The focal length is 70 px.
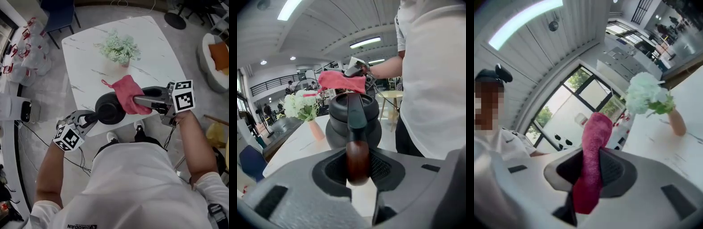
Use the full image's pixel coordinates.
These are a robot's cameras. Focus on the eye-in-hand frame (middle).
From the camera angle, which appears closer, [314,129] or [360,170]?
[360,170]

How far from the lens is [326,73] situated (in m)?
0.174

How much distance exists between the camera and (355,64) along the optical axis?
0.726 ft

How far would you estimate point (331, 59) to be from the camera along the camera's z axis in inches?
118.18

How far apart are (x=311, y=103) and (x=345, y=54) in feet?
14.850

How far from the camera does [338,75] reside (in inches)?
7.01

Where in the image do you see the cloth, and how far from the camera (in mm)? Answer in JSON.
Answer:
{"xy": [341, 81], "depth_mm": 170}

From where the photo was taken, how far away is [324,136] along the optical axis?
1.293 ft

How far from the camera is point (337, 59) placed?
3.307 m

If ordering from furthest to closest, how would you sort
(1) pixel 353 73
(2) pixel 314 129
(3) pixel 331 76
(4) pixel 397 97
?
(4) pixel 397 97
(2) pixel 314 129
(1) pixel 353 73
(3) pixel 331 76

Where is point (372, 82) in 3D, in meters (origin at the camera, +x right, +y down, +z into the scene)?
(0.090, -0.142, 0.271)

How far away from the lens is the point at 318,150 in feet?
0.995

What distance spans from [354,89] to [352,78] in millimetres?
52

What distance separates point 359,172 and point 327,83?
0.653 feet

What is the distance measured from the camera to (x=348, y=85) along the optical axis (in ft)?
0.557

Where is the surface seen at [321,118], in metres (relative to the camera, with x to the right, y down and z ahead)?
(-0.307, 0.044, 0.671)

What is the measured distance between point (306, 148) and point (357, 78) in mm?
435

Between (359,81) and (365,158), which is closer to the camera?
(365,158)

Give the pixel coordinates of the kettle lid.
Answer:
(353,104)
